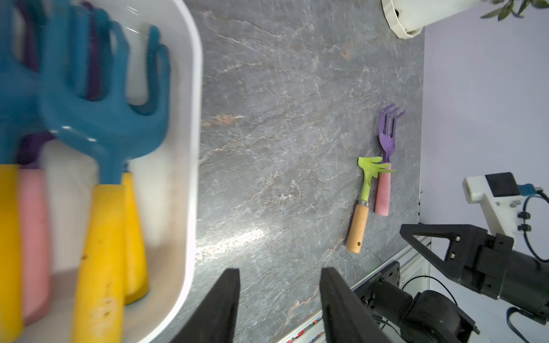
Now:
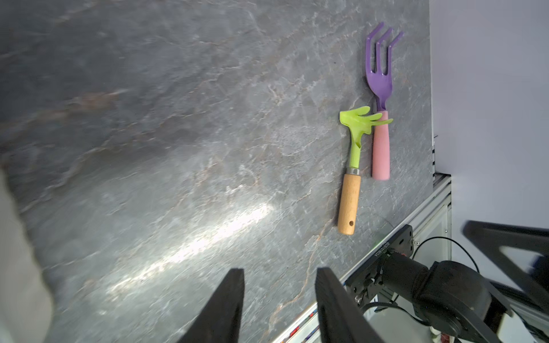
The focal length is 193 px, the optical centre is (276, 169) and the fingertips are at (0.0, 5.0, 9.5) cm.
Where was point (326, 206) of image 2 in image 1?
[340, 226]
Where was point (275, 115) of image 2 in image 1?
[319, 150]
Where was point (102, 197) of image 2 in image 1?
[213, 181]
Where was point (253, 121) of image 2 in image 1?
[305, 151]
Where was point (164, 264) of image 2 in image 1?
[233, 241]
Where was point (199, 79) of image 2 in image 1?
[281, 118]
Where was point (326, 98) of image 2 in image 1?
[351, 146]
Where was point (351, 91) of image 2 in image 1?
[367, 144]
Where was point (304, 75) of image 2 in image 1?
[340, 127]
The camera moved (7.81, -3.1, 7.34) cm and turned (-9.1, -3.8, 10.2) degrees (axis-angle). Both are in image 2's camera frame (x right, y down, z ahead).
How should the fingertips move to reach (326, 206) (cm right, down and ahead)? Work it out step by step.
Same point in image 1: (340, 226)
Lens distortion: small
Without the rotation = (340, 226) rotated by (9.1, 3.8, -10.2) degrees = (359, 182)
Shift in x = 359 - 326 = 33 px
Pixels from centre = 359 - 276 = 83 px
Depth = (focal length * move right - pixels from centre * move ahead) / shift = (193 * 7.81 - 83 * 7.34) / 33 = (1507.33 - 609.22) / 33 = 898.11 / 33 = 27.2 cm
Right of the camera ~ 7.0 cm
Down from the camera ~ 4.9 cm
From the fingertips = (right, down, depth) - fingertips = (7.0, 4.9, 27.2) - (0.0, 5.0, 9.5) = (7.0, -0.1, 17.7) cm
Between the fingers? no
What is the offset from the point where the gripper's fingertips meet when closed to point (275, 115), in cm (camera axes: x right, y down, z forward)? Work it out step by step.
Same point in image 1: (319, 150)
Lens distortion: small
Without the rotation = (319, 150) rotated by (9.1, 3.8, -10.2) degrees = (327, 109)
Shift in x = 327 - 275 = 52 px
Pixels from centre = 327 - 276 = 51 px
Depth = (focal length * move right - pixels from centre * move ahead) / shift = (193 * 7.81 - 51 * 7.34) / 52 = (1507.33 - 374.34) / 52 = 1132.99 / 52 = 21.8 cm
Right of the camera ~ -0.1 cm
Down from the camera ~ -5.7 cm
From the fingertips = (right, down, depth) - fingertips = (-0.1, -5.7, 21.8) - (0.0, 5.0, 9.5) = (-0.1, -10.7, 12.3) cm
Between the fingers? no
